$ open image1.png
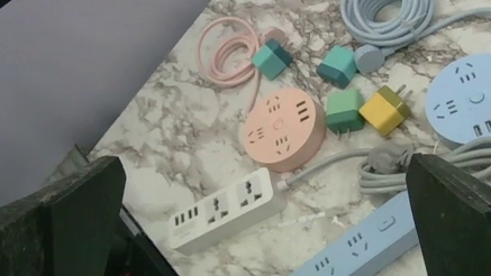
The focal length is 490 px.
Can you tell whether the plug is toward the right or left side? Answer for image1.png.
right

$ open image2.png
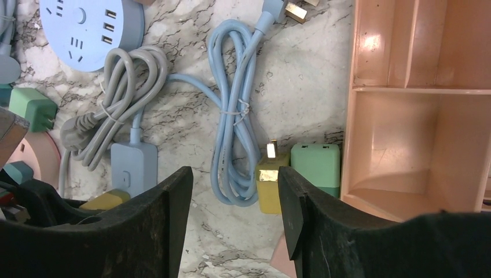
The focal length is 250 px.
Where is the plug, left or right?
left

